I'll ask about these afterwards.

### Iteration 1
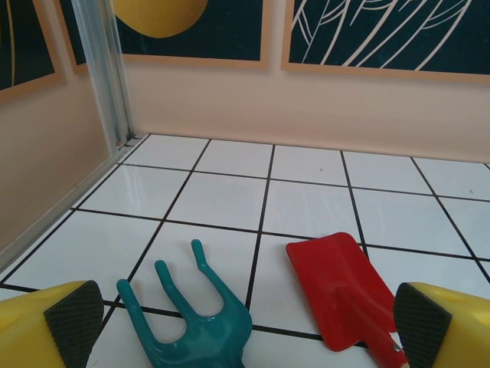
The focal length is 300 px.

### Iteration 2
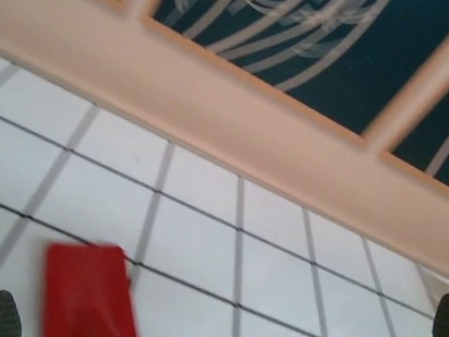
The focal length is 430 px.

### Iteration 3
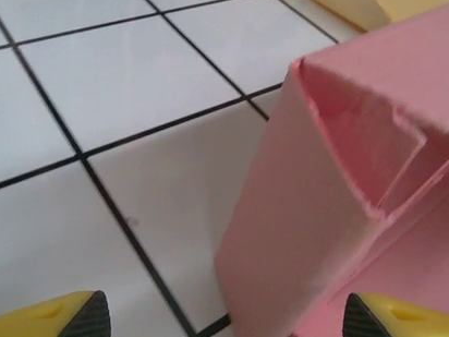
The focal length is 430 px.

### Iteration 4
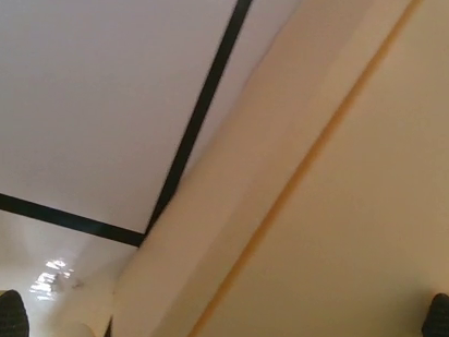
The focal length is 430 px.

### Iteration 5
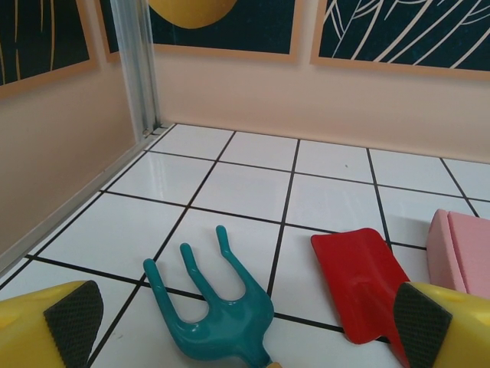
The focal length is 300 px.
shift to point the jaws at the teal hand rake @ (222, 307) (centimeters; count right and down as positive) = [-1.7, 9.8]
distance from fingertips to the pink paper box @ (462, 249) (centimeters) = 20.6
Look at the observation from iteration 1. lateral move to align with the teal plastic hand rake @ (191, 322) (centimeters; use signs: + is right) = -3.8
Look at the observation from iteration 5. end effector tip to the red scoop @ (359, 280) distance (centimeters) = 16.5
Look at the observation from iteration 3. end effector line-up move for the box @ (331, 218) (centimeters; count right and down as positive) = [2.3, -1.7]
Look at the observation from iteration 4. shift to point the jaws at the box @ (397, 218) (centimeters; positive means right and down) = [3.5, -2.2]
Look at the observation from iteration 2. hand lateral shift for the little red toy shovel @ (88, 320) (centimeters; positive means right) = -9.4
